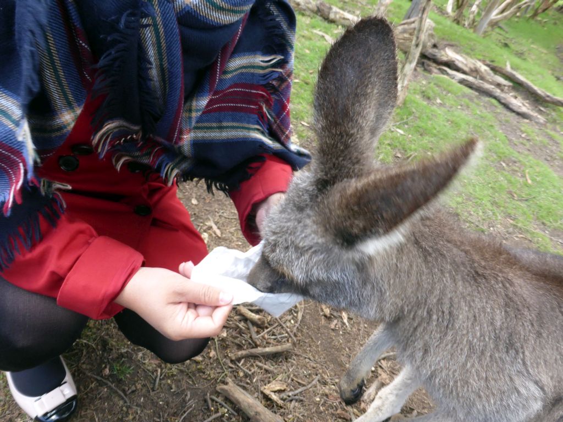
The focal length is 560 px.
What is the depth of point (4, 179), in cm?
60.7
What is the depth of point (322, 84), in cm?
68.5
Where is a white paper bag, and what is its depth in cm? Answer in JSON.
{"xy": [235, 278], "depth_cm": 75.2}
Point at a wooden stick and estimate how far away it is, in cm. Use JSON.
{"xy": [494, 94], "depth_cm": 271.6}
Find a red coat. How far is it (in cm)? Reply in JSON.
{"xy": [117, 226], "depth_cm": 81.3}
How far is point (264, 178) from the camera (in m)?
0.846
